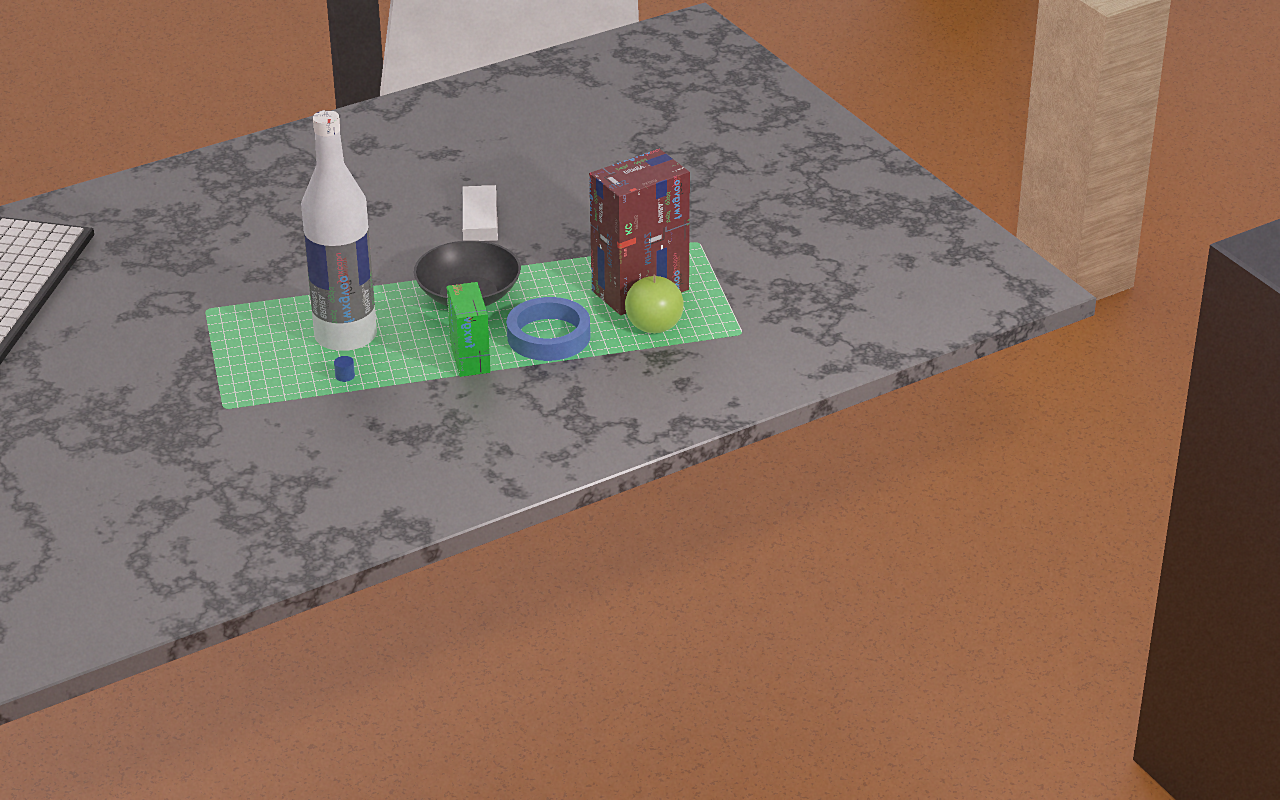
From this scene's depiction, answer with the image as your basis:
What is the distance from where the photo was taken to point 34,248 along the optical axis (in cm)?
323.5

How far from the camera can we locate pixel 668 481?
13.712ft

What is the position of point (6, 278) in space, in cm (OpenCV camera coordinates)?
(-78.6, -15.1, 318.0)

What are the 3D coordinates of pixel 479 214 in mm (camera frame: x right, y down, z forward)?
(-206, -238, 3287)

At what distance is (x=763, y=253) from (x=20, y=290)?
0.926 meters

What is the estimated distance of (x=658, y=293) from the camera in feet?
10.055

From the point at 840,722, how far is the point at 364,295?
1.090 metres

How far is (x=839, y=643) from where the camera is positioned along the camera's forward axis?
3.860 m

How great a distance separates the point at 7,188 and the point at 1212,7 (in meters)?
2.542

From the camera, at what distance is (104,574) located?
2.749m

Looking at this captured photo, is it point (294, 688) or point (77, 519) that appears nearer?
point (77, 519)

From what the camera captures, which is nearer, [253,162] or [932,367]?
[932,367]

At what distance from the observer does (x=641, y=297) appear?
3.066 metres

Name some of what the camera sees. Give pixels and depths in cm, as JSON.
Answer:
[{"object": "bottle", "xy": [337, 246], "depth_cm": 299.1}, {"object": "cap", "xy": [344, 368], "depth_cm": 301.6}]

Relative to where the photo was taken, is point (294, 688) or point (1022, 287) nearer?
point (1022, 287)

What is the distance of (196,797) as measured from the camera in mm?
3609

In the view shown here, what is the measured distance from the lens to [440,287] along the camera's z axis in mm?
3178

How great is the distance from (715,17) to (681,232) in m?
0.729
